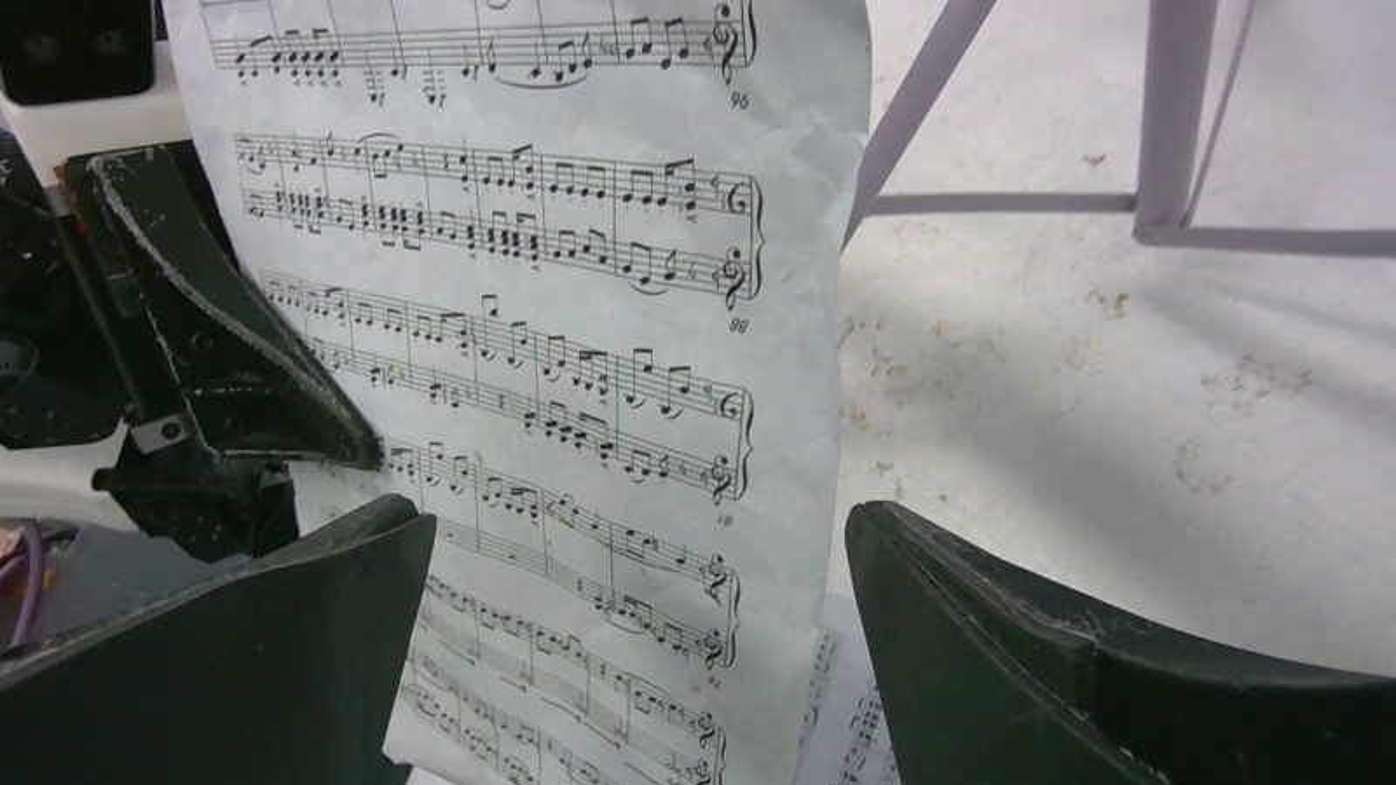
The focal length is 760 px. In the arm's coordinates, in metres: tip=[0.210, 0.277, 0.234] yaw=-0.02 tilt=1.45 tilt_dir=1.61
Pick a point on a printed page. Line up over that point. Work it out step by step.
Printed page: at (529, 182)
Spot straight below the gripper: (670, 539)
Gap right in the image ≈ -0.005 m
Gap up in the image ≈ 0.058 m
Image right, in the arm's axes = (cos(yaw), sin(yaw)) = (cos(-0.02), sin(-0.02)) = (1.000, -0.020)
Image up, in the arm's axes = (-sin(yaw), cos(yaw)) = (0.020, 1.000)
Move = gap right × image right + gap up × image up = -0.005 × (1.000, -0.020) + 0.058 × (0.020, 1.000) = (-0.004, 0.058) m
Target = tip + move = (0.210, 0.277) + (-0.004, 0.058) = (0.206, 0.335) m
Distance to move = √((-0.004)² + 0.058²) = 0.058 m
Lined up already (within 0.02 m)? 0.058 ≥ 0.02, so no
